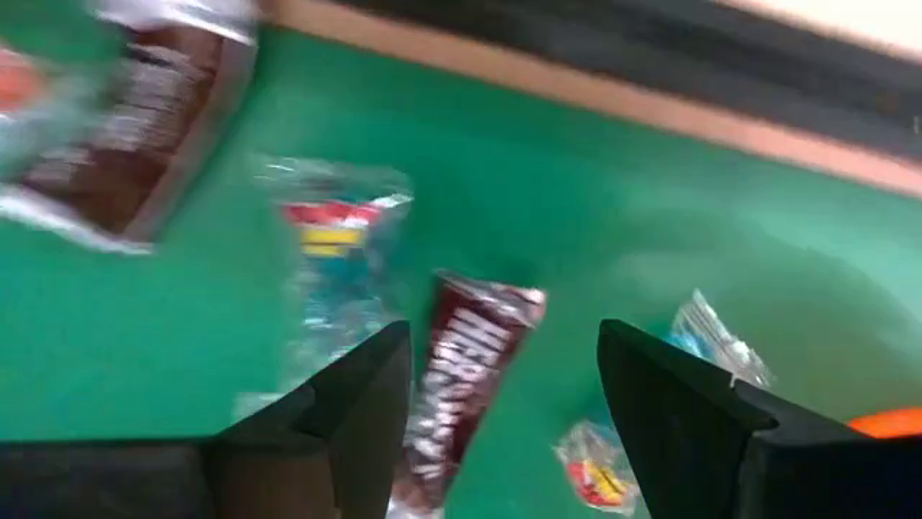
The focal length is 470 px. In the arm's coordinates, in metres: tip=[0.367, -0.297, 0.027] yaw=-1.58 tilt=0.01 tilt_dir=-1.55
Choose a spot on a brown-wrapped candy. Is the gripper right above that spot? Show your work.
Brown-wrapped candy: pixel (464, 378)
Spot straight below the gripper: (511, 317)
Offset right in the picture ≈ -0.012 m
Offset up in the picture ≈ -0.018 m
Picture right, in the arm's axes = (cos(yaw), sin(yaw)) = (cos(-1.58), sin(-1.58)) = (-0.009, -1.000)
Picture up, in the arm's axes = (-sin(yaw), cos(yaw)) = (1.000, -0.009)
Move = offset right × picture right + offset up × picture up = -0.012 × (-0.009, -1.000) + (-0.018) × (1.000, -0.009) = (-0.018, 0.012) m
New position = tip + move = (0.367, -0.297) + (-0.018, 0.012) = (0.349, -0.285) m
Length of the move = √((-0.018)² + 0.012²) = 0.022 m
Lined up (within 0.02 m)? 0.022 ≥ 0.02, so no
